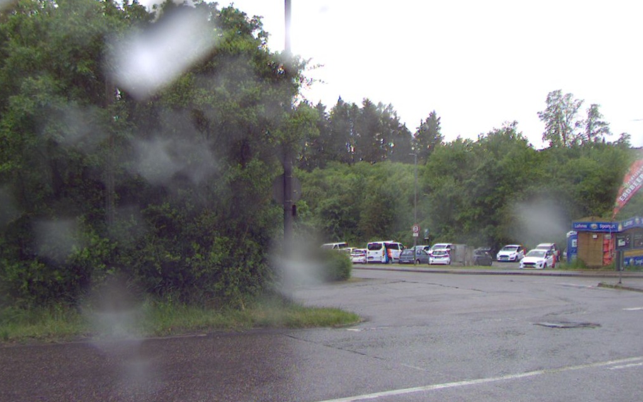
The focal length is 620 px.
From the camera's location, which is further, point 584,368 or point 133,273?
point 133,273

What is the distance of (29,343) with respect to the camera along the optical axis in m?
7.89

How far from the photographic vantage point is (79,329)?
8586 millimetres

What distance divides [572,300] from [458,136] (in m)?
66.0

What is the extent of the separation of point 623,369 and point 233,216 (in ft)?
22.2

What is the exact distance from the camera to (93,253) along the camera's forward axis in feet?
32.6

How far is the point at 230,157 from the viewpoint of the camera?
11955 mm

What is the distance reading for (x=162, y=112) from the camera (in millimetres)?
11793

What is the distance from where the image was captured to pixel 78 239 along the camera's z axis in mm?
9800

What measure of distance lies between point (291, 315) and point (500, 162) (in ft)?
196

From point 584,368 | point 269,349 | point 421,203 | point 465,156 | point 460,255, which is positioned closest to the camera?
point 584,368

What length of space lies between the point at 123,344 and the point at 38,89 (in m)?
4.12

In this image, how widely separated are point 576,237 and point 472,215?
106ft

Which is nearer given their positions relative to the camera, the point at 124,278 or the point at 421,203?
the point at 124,278

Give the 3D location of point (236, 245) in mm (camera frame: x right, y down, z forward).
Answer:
(-1617, 802, 11496)

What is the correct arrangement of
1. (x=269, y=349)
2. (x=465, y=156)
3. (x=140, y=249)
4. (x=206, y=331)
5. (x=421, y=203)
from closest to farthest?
(x=206, y=331)
(x=140, y=249)
(x=269, y=349)
(x=421, y=203)
(x=465, y=156)

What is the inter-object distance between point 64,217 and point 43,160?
1.35 m

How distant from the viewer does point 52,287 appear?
11034 mm

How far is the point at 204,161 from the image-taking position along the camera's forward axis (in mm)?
11259

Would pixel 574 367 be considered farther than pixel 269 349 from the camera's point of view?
No

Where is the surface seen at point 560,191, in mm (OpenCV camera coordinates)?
(22775, -716, 63911)

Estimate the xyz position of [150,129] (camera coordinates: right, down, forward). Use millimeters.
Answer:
(-3377, -1349, 11923)

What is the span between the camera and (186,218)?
11.8 metres
